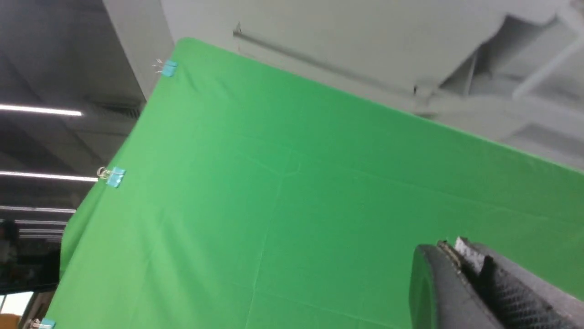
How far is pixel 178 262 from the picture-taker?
71.7 cm

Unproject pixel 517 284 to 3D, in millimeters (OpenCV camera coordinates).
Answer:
(50, 26, 93)

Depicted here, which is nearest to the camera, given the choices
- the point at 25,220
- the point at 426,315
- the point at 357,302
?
the point at 426,315

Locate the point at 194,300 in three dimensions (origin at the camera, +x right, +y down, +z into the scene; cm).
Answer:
(-16.8, 22.2, 69.8)

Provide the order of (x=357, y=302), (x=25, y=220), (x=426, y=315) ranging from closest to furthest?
(x=426, y=315) → (x=357, y=302) → (x=25, y=220)

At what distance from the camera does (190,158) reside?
79.4cm

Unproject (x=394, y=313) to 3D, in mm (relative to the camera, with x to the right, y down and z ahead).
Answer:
(175, 249, 716)

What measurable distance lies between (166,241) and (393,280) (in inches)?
16.09

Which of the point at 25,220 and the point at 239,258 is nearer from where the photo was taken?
the point at 239,258

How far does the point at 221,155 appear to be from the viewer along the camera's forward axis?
2.645 ft

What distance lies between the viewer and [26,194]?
15.148 feet

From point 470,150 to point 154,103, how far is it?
66.3cm

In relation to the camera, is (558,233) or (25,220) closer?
(558,233)

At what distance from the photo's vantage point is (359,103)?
0.89 meters

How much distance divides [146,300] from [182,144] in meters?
0.29

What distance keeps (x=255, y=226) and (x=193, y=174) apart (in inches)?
6.12

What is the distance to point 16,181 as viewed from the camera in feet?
15.14

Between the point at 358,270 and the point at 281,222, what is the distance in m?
0.16

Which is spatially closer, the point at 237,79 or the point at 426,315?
the point at 426,315

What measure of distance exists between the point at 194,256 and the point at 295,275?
180mm

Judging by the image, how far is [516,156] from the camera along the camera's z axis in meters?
0.89

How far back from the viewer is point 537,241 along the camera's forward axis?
0.82 metres

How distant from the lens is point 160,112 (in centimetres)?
82.7
